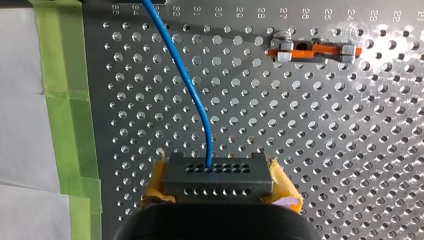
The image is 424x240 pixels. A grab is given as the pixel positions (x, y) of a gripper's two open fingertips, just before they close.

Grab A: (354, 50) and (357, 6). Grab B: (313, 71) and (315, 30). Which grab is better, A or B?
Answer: B

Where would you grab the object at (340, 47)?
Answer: [[308, 75], [314, 26]]

